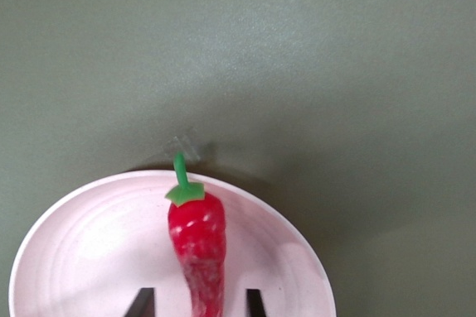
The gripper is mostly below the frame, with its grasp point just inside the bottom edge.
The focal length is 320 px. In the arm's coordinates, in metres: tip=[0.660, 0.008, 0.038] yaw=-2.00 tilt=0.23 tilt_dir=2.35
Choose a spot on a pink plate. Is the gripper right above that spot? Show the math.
Pink plate: pixel (98, 247)
Spot straight below the gripper: (202, 293)
Error right in the image ≈ -0.065 m
Error up in the image ≈ 0.017 m
Image right, in the arm's axes = (cos(yaw), sin(yaw)) = (cos(-2.00), sin(-2.00)) = (-0.416, -0.909)
Image up, in the arm's axes = (-sin(yaw), cos(yaw)) = (0.909, -0.416)
Move = error right * image right + error up * image up = -0.065 * (-0.416, -0.909) + 0.017 * (0.909, -0.416) = (0.042, 0.052) m
New position = tip + move = (0.660, 0.008) + (0.042, 0.052) = (0.702, 0.060) m
Length of the move = sqrt(0.042^2 + 0.052^2) = 0.067 m
Lined up (within 0.02 m)? 0.067 >= 0.02, so no
